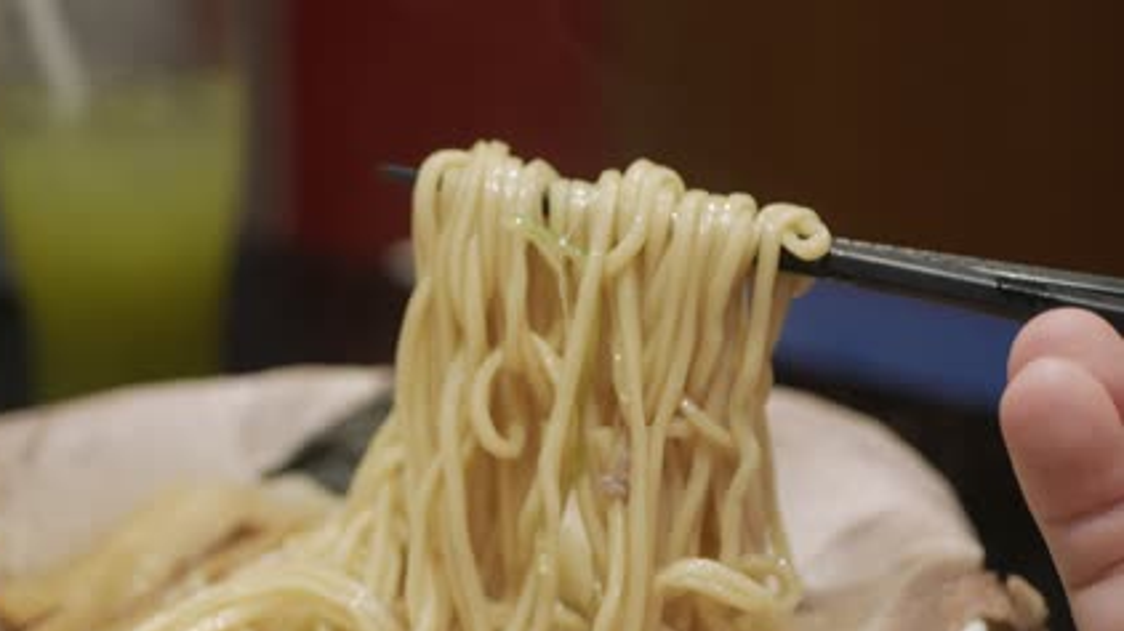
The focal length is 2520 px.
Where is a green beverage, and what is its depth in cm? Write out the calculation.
Location: (118, 224)
Opposite edges: (113, 384), (126, 83)
Apparent size = √((126 − 113)² + (384 − 83)²) = 301 px
True size ≈ 7.9 cm
Distance from the camera = focal length × true size ÷ apparent size = 2520 × 7.9 ÷ 301 = 66.1 cm
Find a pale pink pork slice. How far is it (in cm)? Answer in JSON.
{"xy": [139, 453], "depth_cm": 53.6}
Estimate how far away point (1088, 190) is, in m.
0.63
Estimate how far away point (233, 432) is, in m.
0.55
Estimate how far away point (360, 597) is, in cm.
45.6
